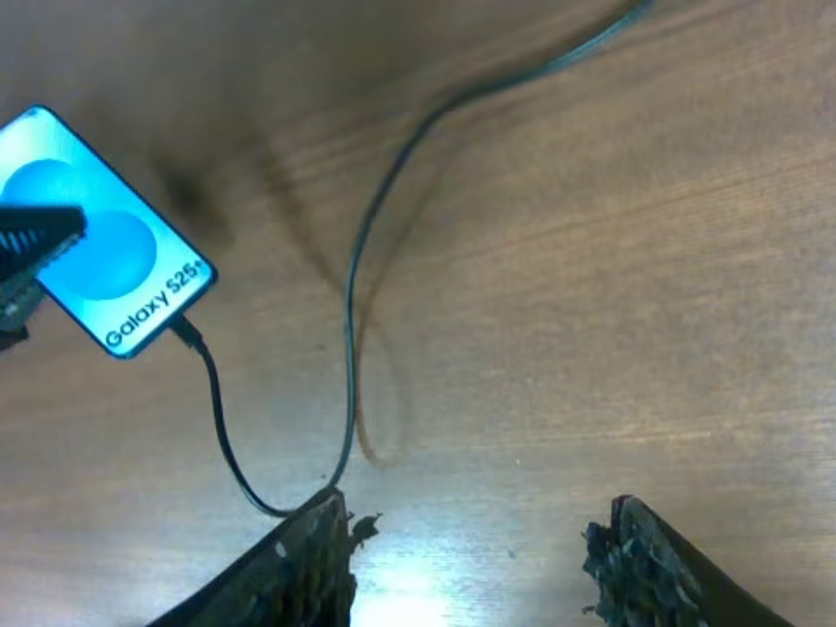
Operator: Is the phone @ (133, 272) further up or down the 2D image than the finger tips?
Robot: up
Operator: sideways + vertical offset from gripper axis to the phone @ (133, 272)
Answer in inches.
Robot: left 8.2 inches, then down 1.8 inches
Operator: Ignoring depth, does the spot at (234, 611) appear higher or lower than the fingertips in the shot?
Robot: lower
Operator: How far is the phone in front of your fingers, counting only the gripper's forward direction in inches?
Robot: about 9.4 inches
